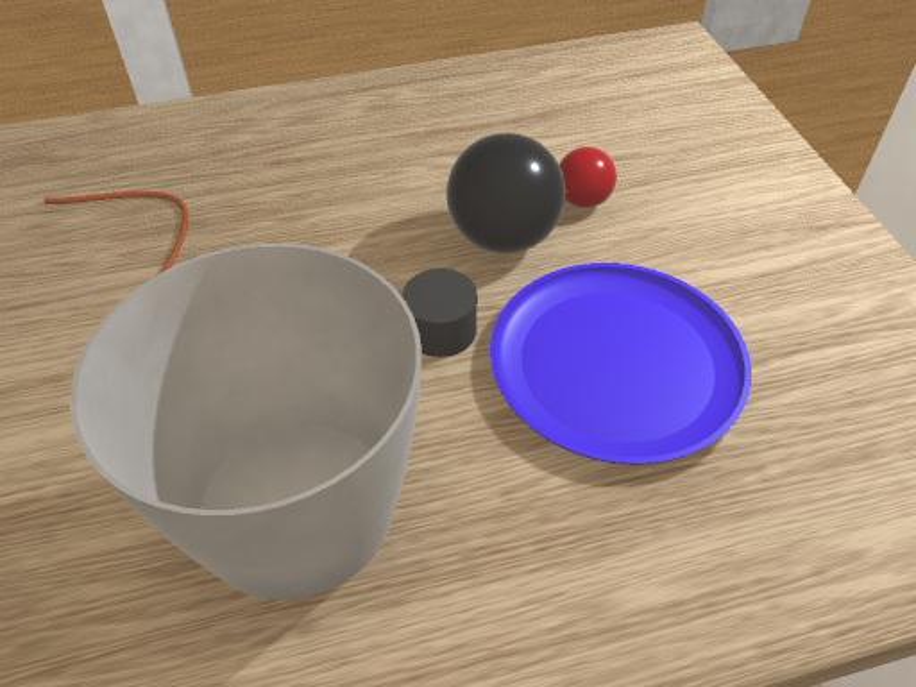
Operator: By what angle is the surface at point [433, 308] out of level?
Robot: roughly 0°
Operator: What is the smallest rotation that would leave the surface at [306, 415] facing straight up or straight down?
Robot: roughly 77°
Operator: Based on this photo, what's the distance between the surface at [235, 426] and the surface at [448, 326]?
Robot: roughly 12.3 centimeters
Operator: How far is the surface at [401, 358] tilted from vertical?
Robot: roughly 8°
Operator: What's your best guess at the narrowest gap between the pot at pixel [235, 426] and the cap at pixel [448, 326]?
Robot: roughly 5.8 centimeters
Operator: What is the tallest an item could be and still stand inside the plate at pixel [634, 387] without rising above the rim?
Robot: roughly 0.8 centimeters
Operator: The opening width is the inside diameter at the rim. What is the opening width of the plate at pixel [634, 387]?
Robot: roughly 13.6 centimeters
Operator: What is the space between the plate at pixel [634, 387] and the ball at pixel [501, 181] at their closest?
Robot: roughly 2.0 centimeters
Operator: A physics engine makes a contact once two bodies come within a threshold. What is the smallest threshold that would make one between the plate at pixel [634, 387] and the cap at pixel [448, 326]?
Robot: roughly 1.1 centimeters
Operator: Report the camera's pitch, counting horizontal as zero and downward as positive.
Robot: roughly 50°
